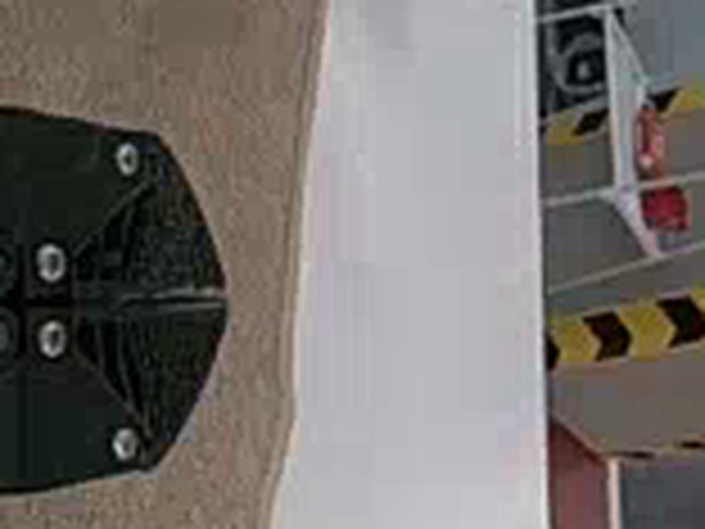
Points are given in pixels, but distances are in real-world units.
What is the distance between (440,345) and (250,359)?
5.60 inches

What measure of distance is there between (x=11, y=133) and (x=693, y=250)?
7.085 feet

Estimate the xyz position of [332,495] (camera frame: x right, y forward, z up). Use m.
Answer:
(-0.006, 0.343, -0.079)

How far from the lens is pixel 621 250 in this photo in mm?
2347

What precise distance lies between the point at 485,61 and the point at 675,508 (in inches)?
143.27

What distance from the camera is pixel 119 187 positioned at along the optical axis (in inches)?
7.60

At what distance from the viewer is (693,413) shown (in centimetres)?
261.9

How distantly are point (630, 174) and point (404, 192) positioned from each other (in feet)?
5.877

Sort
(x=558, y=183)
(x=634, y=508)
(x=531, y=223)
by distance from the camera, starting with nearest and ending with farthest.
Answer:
(x=531, y=223)
(x=558, y=183)
(x=634, y=508)

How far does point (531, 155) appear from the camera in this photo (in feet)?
1.867

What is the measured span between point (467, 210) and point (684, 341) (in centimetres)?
187.8

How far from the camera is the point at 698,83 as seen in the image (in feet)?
8.164

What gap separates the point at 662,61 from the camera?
2592 millimetres

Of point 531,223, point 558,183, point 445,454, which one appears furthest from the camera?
point 558,183

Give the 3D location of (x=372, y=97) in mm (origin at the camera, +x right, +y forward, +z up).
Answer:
(11, 435, 72)

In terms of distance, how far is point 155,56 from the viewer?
30.9 cm

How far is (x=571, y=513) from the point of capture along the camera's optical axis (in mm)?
2774

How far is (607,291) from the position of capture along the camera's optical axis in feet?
7.635

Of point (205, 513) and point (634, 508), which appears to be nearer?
point (205, 513)

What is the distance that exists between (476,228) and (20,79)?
0.268 meters

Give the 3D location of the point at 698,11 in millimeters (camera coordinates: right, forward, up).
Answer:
(949, 2593, 702)

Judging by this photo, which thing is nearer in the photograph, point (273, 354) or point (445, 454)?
point (273, 354)
